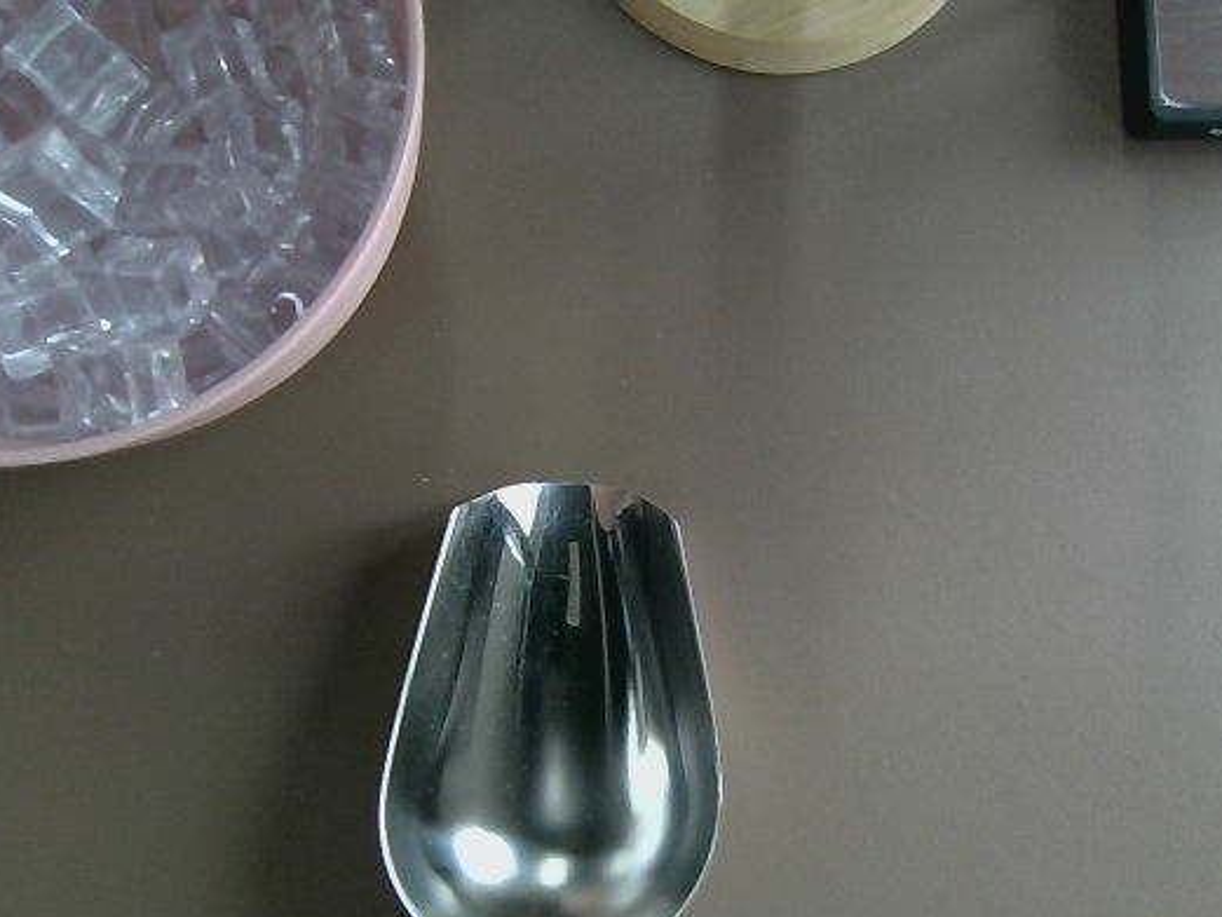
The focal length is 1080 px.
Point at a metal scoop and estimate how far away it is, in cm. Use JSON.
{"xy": [552, 779], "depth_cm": 33.0}
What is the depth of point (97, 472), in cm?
34.5
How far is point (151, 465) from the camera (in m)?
0.35
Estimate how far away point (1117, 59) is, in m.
0.38
